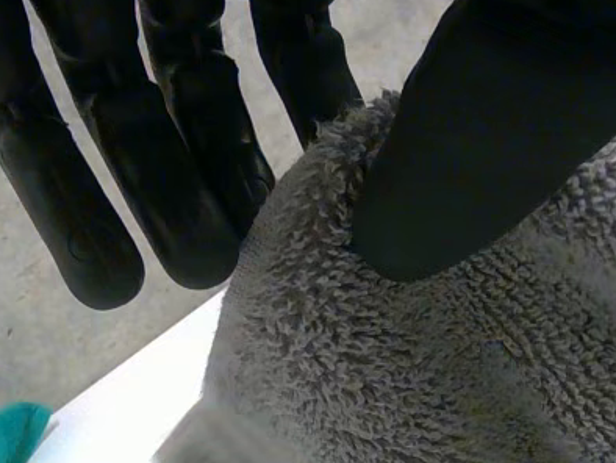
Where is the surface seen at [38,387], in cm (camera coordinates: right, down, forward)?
(-29.0, 16.7, 62.8)

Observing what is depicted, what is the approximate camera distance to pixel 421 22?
0.82 metres

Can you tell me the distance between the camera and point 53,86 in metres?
0.62

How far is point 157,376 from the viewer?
0.57 meters

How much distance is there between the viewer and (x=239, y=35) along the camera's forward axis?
2.333 feet

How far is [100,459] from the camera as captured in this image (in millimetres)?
475

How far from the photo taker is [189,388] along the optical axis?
0.51 meters

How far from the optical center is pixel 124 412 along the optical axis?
0.54 m

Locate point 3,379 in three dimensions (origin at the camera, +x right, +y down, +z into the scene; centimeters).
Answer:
(-32.0, 15.5, 61.2)

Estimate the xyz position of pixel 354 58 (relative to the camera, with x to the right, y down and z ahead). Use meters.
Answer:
(0.055, -0.209, 0.780)

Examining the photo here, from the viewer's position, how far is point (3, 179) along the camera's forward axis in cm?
60.6

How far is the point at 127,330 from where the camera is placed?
670 mm
